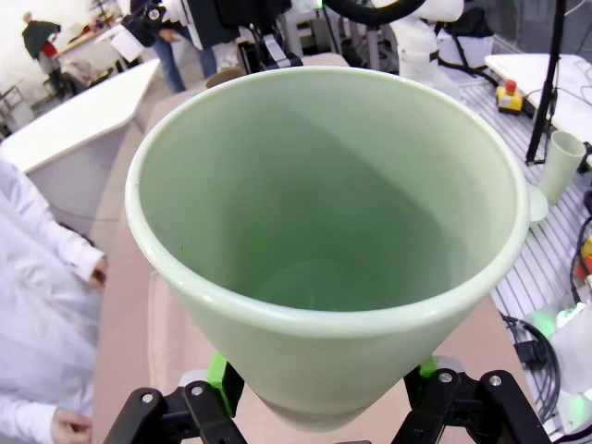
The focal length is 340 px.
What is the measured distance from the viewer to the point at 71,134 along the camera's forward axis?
3.353 feet

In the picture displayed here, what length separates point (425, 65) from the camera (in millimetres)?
780

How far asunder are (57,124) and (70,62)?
2.215 meters

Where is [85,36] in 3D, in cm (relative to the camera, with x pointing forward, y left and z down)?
(286.9, 241.9, -219.3)

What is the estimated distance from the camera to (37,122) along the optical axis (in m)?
1.280

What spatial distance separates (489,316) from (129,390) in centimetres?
50.3

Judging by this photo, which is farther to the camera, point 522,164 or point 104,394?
point 522,164

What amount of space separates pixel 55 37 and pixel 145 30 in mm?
4855

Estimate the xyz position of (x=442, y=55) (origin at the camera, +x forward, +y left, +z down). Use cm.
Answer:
(200.7, -103.4, -121.2)

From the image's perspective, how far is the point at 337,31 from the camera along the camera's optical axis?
2.151m

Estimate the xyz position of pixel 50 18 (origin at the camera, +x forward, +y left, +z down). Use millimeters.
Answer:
(3047, 3382, -2869)

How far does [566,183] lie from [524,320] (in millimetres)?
336

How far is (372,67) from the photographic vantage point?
228.4cm

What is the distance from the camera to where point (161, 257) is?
55 mm

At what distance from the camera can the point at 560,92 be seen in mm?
750

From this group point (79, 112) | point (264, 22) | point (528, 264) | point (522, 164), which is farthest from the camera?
point (79, 112)

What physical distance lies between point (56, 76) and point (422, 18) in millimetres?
4580

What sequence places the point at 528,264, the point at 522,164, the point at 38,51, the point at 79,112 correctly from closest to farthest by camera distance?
the point at 528,264 → the point at 522,164 → the point at 79,112 → the point at 38,51

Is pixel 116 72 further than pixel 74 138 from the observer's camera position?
Yes

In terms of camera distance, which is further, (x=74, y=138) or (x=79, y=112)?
(x=79, y=112)

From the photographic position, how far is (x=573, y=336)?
1.251ft

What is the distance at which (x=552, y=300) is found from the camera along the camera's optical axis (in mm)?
493

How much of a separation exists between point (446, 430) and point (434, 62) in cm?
85.2
